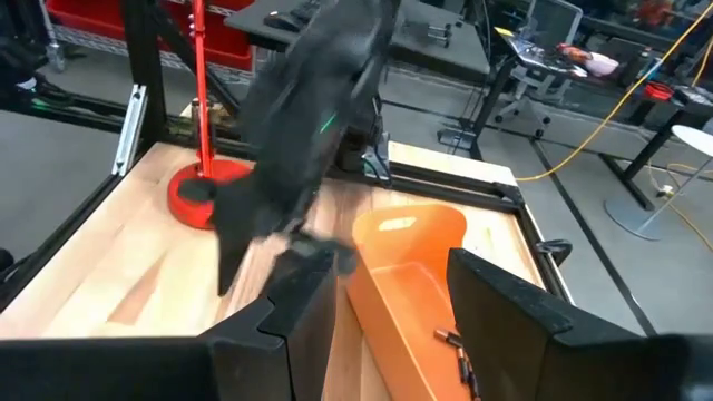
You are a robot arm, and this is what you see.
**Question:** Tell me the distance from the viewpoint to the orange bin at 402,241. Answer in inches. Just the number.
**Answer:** 21.2

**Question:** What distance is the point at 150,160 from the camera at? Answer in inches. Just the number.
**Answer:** 24.1

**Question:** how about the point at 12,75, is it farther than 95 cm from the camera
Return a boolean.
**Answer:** False

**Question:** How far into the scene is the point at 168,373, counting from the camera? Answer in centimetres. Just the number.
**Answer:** 3.5

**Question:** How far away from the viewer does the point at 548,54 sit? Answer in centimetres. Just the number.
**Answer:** 225.8

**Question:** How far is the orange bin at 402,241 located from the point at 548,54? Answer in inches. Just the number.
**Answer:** 89.4

